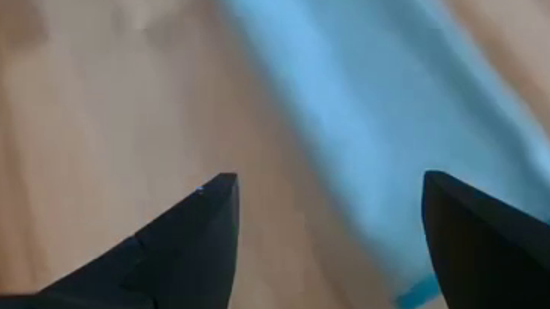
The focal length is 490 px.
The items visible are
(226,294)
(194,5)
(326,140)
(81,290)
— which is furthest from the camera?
(194,5)

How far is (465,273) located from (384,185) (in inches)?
5.19

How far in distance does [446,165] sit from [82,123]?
176 millimetres

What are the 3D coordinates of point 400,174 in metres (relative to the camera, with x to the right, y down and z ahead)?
(0.056, 0.009, 0.218)

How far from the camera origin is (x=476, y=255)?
8.2cm

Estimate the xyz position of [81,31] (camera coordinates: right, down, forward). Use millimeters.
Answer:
(-105, -68, 266)

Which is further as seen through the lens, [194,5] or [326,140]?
[194,5]

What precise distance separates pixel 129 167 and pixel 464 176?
0.153 meters

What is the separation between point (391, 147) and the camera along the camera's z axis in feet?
0.728

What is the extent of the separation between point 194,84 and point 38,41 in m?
0.096

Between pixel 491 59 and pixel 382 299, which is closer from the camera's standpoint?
pixel 382 299

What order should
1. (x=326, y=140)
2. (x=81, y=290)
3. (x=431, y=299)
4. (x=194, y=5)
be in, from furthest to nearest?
1. (x=194, y=5)
2. (x=326, y=140)
3. (x=431, y=299)
4. (x=81, y=290)

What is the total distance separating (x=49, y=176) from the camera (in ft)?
0.794

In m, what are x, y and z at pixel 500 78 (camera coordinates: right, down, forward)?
(0.106, -0.036, 0.225)

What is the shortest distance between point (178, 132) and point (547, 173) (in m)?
0.167

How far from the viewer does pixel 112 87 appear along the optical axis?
0.827 ft

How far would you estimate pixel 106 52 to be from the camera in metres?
0.259

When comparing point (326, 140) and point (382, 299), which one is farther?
point (326, 140)

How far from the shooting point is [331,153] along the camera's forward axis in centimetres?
22.5

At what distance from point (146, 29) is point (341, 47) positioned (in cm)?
10.5

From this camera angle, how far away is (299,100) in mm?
235

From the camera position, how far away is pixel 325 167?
22.4 centimetres

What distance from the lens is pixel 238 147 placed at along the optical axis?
233 millimetres
